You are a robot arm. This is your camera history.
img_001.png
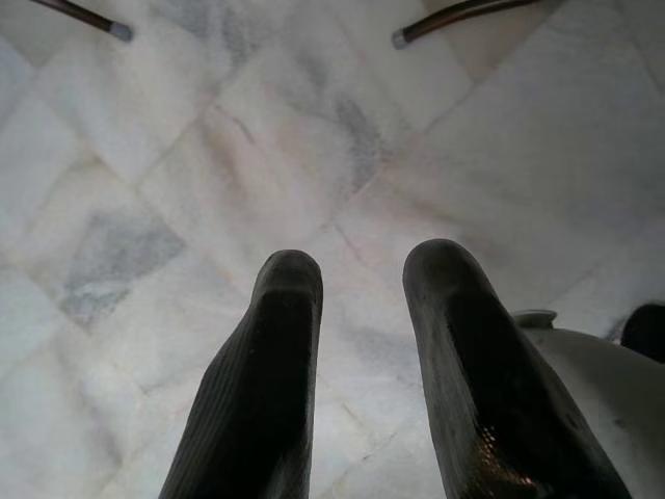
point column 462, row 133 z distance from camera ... 642 mm
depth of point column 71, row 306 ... 752 mm
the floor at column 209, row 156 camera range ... 698 mm
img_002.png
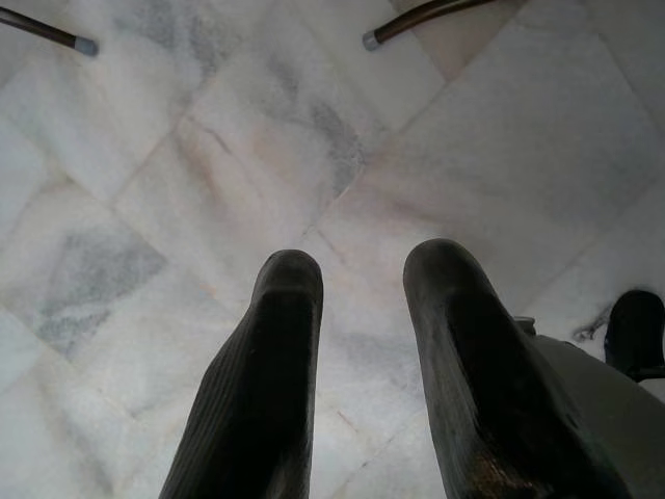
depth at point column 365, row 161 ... 652 mm
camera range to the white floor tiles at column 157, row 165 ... 686 mm
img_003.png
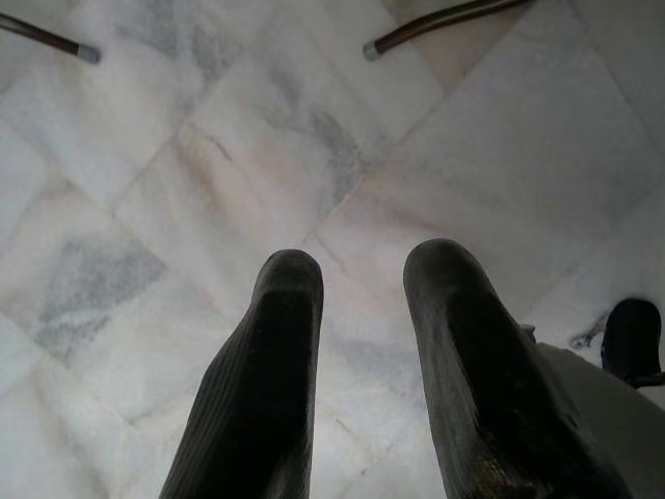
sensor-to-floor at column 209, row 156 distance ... 681 mm
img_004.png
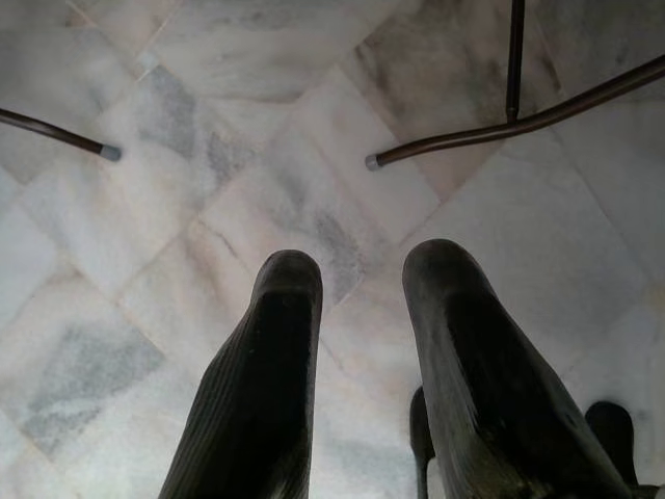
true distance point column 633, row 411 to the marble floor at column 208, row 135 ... 811 mm
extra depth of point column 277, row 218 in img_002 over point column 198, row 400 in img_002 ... 591 mm
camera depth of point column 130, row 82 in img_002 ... 685 mm
